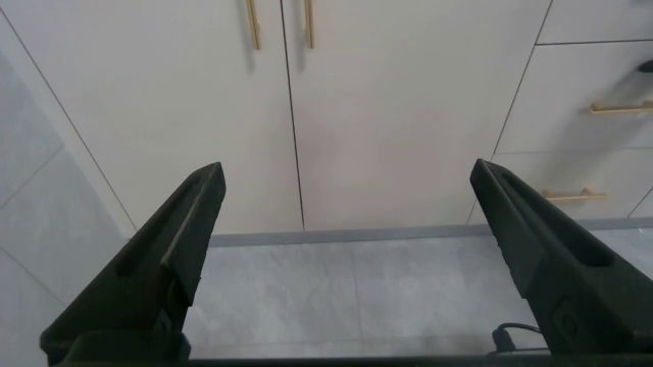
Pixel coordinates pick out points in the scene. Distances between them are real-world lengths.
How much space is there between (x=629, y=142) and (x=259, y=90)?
32.10 inches

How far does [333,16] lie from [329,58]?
0.066 m

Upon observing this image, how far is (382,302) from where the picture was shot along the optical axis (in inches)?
33.36

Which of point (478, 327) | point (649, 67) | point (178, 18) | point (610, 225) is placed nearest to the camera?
point (178, 18)

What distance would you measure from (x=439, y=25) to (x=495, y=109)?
0.216 meters

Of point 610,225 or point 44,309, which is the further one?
point 610,225

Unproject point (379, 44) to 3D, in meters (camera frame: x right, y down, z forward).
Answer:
(0.087, -0.230, 0.542)

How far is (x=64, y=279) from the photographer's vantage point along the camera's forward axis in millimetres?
606

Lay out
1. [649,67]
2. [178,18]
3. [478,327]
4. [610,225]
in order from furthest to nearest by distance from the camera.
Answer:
[610,225] → [478,327] → [649,67] → [178,18]

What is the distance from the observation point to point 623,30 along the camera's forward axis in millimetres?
554

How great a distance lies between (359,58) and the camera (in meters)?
0.558

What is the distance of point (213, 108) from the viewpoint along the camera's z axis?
0.599 meters

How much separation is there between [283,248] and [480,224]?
0.569 m

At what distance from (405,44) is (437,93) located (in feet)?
0.383

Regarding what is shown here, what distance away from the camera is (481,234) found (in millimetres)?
975

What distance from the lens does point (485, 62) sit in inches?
22.69

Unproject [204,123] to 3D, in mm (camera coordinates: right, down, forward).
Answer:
(-226, -115, 619)

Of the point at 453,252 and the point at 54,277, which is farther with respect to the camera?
the point at 453,252

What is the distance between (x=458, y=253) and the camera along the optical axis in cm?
93.6

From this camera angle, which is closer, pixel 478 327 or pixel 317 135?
pixel 317 135

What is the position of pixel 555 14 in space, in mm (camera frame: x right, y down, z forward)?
(369, -274, 528)

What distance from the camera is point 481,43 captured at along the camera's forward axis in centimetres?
55.2

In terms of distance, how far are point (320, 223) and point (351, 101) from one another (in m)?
0.350
